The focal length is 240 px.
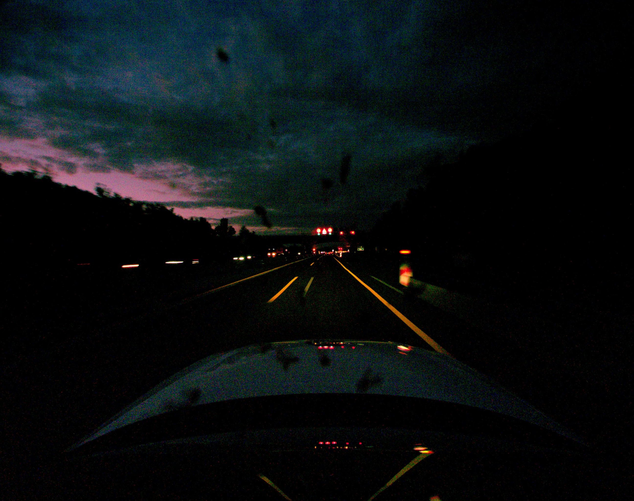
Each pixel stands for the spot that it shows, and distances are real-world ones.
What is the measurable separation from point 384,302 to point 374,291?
1919 mm

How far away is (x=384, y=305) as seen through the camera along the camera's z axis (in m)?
6.53

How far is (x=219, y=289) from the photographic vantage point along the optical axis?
9835 millimetres

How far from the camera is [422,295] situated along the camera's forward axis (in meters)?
7.02

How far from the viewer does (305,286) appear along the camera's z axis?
10.5 metres

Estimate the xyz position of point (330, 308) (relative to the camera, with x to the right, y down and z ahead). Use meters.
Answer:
(0.25, 1.56, 6.34)

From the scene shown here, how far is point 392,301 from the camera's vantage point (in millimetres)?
6936

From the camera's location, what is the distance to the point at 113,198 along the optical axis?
156 feet

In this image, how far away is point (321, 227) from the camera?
75.9 meters

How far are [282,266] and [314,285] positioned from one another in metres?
14.8

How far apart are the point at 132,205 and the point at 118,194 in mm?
4126

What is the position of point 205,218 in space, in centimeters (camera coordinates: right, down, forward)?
(-3866, -1005, 7876)

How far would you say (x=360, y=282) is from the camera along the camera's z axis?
11.2m

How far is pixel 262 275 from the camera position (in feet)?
50.8

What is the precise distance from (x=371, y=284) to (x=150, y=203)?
55.6 meters

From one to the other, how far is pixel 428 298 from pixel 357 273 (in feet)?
29.0

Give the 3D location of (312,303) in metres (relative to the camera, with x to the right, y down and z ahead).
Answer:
(-0.25, 1.56, 6.92)

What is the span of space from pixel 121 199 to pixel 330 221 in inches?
2029
